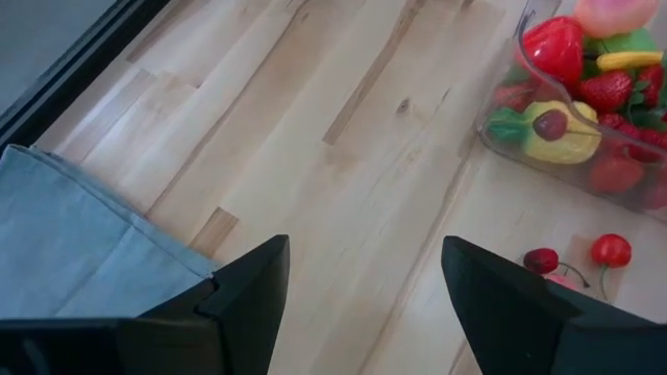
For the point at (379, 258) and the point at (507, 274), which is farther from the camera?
the point at (379, 258)
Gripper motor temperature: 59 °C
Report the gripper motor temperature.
59 °C
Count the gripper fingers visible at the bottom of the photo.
Two fingers
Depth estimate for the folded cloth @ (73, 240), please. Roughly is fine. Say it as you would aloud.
twenty-seven centimetres
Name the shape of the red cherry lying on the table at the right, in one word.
Round
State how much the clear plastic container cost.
I can't tell the container's price from a photo.
